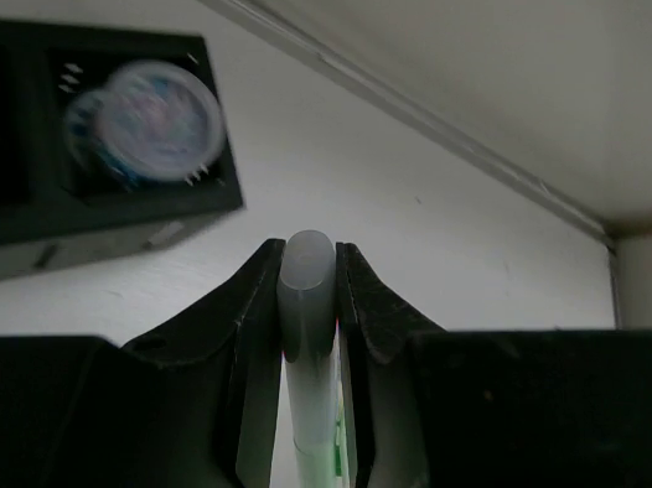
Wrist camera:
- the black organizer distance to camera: 0.20 m
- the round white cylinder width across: 0.08 m
